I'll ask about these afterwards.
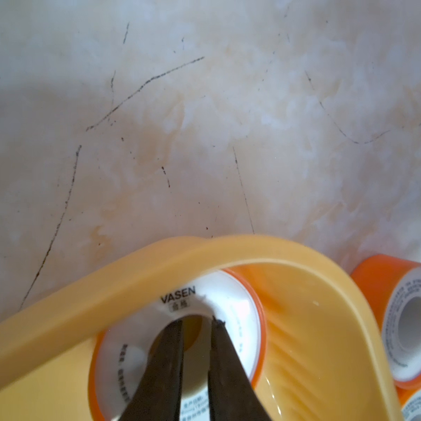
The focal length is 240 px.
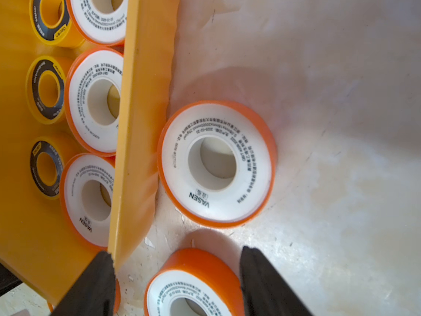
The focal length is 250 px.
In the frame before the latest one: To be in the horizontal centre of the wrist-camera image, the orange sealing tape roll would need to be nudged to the left.
